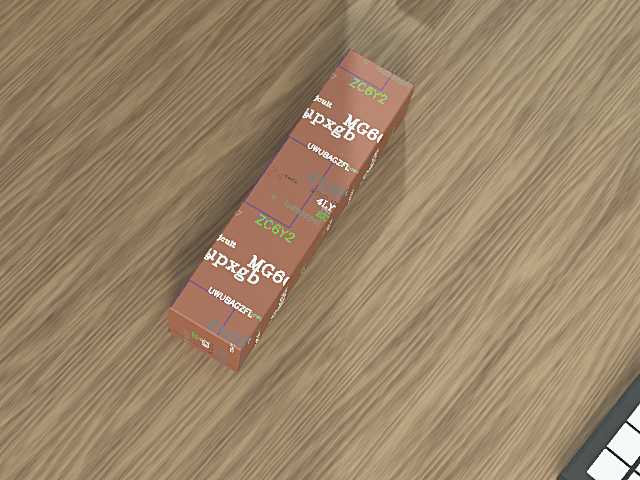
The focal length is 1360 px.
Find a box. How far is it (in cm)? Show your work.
Position in the image: (289, 211)
Edge pixels: (197, 348), (381, 67)
Size in the image = sqrt((381 - 197)**2 + (348 - 67)**2) = 336 px
Real size ~ 19.2 cm
Distance from the camera = focal length * real size / size in the image = 1360 * 19.2 / 336 = 77.7 cm
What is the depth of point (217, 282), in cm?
71.3
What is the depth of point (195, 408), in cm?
72.4
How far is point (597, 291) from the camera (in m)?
0.777
